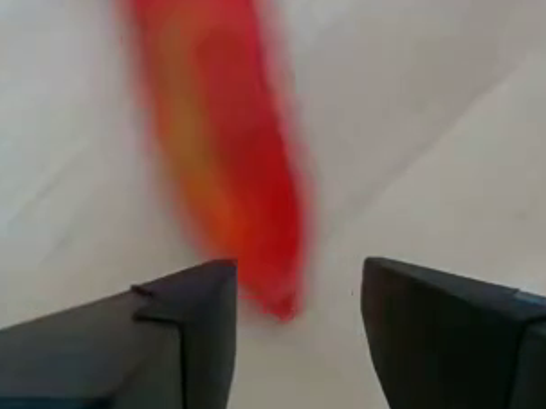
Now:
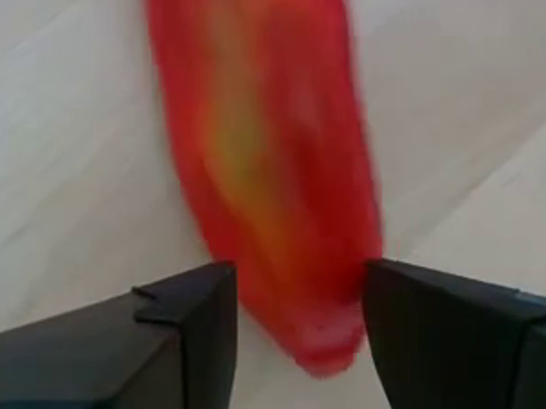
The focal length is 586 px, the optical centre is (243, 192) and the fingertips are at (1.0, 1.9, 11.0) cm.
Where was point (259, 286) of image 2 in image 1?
[224, 249]
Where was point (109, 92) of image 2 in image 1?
[104, 82]
